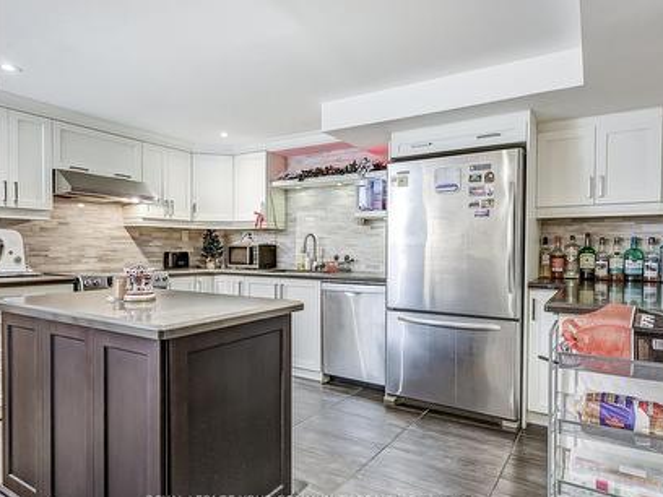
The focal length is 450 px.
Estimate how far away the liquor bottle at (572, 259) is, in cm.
324.2
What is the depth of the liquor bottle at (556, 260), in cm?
322.4
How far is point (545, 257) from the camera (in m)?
3.283
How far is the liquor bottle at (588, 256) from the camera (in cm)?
316.1
